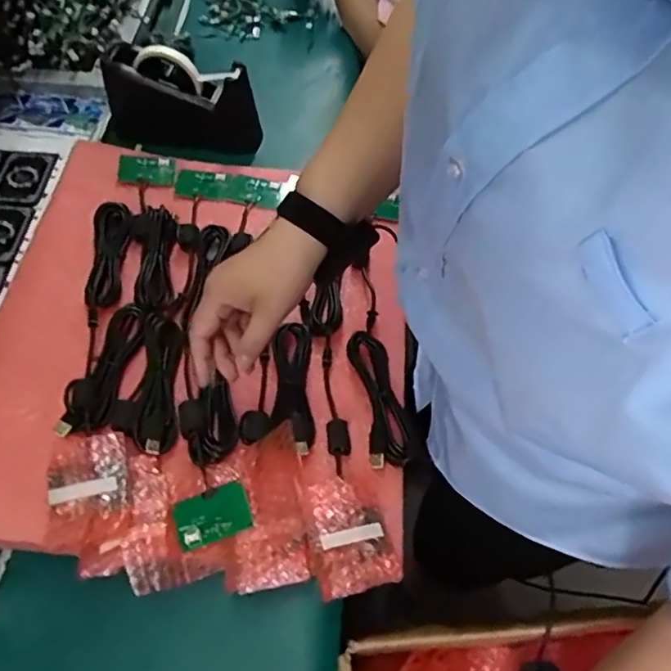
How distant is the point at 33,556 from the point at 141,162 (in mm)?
483

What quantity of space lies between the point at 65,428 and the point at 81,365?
10.5 centimetres

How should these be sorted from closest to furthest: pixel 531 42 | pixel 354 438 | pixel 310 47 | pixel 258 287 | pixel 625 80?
pixel 625 80 → pixel 531 42 → pixel 258 287 → pixel 354 438 → pixel 310 47

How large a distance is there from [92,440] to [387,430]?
0.893ft

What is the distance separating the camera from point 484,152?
0.750ft

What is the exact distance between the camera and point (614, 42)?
191mm

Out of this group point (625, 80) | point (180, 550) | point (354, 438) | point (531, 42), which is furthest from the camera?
point (354, 438)

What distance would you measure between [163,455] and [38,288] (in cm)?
25.6

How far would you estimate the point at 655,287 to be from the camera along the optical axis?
17.4 centimetres

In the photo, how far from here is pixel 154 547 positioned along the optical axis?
47.1 cm

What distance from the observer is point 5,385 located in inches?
21.84

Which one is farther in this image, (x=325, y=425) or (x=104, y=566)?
(x=325, y=425)

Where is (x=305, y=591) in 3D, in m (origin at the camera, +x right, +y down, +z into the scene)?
(-0.027, 0.231, 0.496)

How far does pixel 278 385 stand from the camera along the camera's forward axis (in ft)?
1.86

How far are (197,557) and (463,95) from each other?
0.42 metres

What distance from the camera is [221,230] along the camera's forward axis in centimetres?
67.2

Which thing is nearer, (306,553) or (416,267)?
(416,267)

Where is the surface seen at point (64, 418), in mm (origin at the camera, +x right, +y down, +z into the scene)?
(-257, 79, 527)

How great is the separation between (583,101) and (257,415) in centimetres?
41.9

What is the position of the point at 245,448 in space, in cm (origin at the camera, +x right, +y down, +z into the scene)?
(-8.5, 10.7, 52.3)

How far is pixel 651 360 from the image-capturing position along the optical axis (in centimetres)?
18.1

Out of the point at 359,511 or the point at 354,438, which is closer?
the point at 359,511

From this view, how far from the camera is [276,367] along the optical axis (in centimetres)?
57.9
